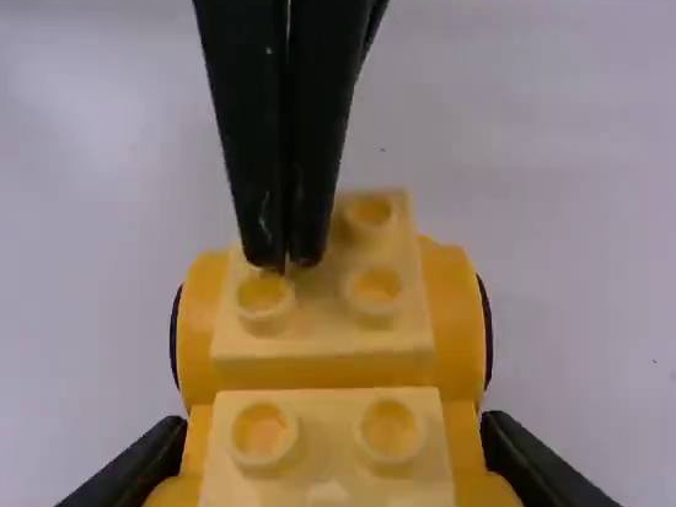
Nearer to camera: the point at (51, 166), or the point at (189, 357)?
The point at (189, 357) is the nearer one.
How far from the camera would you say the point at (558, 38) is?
Approximately 196 millimetres.
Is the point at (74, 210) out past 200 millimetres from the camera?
Nope.
